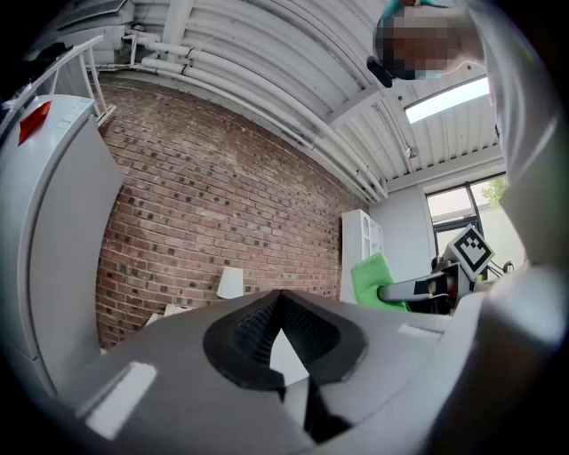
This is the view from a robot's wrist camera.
Please determine how far apart point column 231, row 148 and point column 325, row 144 are. Use meters. Number only.
1.11

Please tell me the depth of point column 231, row 148 as seen from the camera. Use meters. Number only.
1.04

How far does the camera sit from point column 325, row 144? Use meters. Number only.
1.46

Of the two, point column 364, row 123 and point column 252, row 255, which is closest to the camera?
point column 252, row 255

Please tell me the depth of point column 284, row 236 as seen from the camera. Use meters. Number only.
1.20

